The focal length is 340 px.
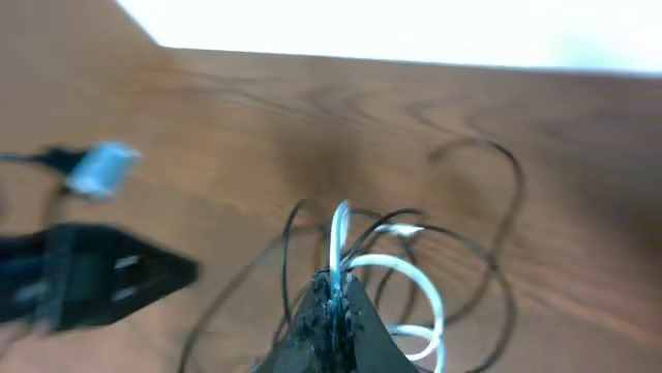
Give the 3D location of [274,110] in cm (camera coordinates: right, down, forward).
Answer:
(-10.5, -14.6, 66.1)

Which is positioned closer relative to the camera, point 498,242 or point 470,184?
point 498,242

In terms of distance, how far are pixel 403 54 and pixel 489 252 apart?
1.190 ft

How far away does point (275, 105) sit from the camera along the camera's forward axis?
0.666 metres

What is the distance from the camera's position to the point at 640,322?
35.3 cm

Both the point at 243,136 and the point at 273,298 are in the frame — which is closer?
the point at 273,298

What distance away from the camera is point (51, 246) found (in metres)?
0.208

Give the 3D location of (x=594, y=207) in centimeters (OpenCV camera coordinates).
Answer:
(32.9, 2.9, 41.0)

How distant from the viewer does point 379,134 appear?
55.8cm

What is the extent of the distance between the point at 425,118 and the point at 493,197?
0.165m

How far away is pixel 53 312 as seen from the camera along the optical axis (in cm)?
19.1

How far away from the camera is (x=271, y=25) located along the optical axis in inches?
25.88

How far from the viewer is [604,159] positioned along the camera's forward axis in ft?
1.409

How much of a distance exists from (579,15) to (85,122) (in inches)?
38.04

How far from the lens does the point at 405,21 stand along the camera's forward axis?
52.5 centimetres

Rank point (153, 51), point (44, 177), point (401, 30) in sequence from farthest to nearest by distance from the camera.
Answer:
point (153, 51), point (44, 177), point (401, 30)

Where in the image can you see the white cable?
[416, 275]

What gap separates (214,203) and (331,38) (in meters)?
0.374
